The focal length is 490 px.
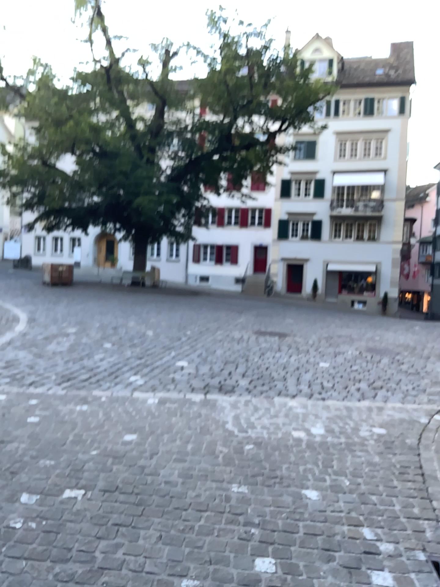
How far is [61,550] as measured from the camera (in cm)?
222

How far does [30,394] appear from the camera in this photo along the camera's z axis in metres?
4.32

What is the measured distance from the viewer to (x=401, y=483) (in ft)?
10.4

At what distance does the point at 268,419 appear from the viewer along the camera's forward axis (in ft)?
14.1

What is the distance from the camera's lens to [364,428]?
4.15m

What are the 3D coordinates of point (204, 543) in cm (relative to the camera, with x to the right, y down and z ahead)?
(-7, 122, 235)

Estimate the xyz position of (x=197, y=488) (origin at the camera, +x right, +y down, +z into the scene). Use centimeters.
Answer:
(-13, 119, 292)

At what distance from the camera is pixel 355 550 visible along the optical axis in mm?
2414

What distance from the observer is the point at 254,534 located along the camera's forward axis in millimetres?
2477

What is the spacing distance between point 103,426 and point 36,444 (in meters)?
0.57

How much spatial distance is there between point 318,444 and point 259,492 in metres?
0.99

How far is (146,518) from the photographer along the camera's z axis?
254cm

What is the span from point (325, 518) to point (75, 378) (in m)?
2.99

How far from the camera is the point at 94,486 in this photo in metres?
2.85

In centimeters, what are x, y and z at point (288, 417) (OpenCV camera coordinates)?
(62, 115, 438)
